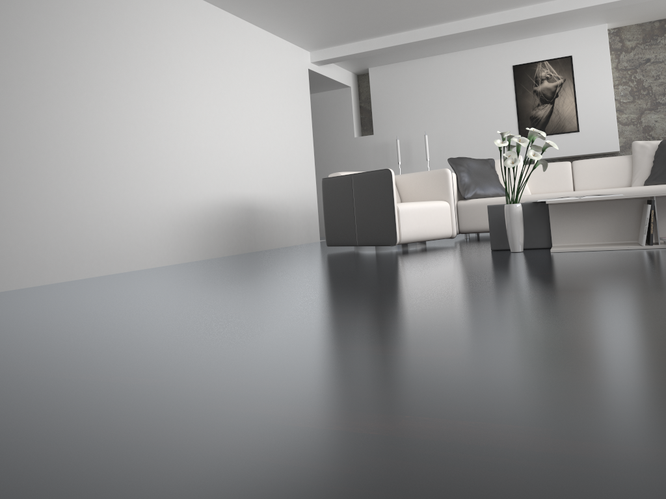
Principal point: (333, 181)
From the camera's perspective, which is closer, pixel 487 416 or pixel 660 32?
pixel 487 416

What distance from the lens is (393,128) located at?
846 centimetres

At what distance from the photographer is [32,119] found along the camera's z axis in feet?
12.4

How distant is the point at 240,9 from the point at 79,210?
9.28 feet

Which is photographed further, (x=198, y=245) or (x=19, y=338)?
(x=198, y=245)

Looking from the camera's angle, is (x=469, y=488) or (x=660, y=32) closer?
(x=469, y=488)

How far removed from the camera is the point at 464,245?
15.2ft

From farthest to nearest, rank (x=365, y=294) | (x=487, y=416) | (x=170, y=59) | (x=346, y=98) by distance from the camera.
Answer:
(x=346, y=98), (x=170, y=59), (x=365, y=294), (x=487, y=416)

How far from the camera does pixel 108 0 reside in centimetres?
447

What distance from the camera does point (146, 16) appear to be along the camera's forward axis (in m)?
4.84

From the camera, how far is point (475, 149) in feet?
26.0

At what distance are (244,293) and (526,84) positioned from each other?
6.17 metres

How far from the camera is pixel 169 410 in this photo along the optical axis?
100 cm

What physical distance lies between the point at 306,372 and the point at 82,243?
11.0 feet

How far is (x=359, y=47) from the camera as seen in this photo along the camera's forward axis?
7.28 m

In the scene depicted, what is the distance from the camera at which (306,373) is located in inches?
46.3

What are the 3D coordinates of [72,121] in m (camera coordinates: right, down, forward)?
(-1.85, -0.42, 4.06)

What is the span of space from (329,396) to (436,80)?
755cm

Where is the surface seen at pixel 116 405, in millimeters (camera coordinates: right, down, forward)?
(-397, 412, 1049)

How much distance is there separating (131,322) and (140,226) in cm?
272

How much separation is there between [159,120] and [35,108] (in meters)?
1.18

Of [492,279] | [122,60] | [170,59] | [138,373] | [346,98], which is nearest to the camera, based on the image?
[138,373]

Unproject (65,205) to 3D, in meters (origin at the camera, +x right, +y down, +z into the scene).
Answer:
(-1.84, 0.17, 3.95)
